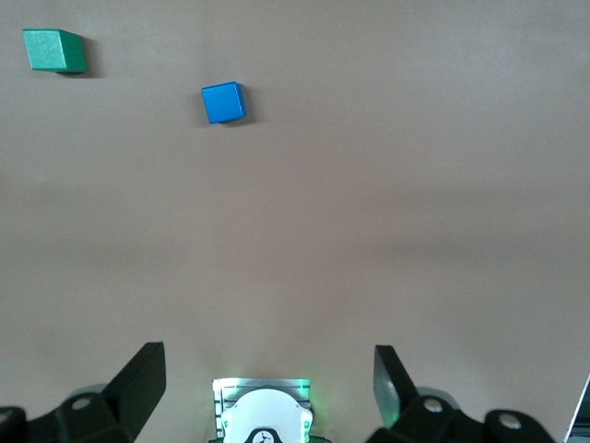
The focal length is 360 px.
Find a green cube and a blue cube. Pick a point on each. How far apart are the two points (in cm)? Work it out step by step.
Green cube: pixel (53, 50), depth ≈ 47.4 cm
Blue cube: pixel (224, 99), depth ≈ 50.0 cm
Difference in the image plane ≈ 23.1 cm
Depth difference = 50.0 − 47.4 = 2.6 cm
Total distance = √(difference in the image plane² + depth difference²) = √(23.1² + 2.6²) = 23.2 cm
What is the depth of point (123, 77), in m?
0.531
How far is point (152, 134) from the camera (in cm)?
55.9
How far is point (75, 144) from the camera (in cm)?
56.2
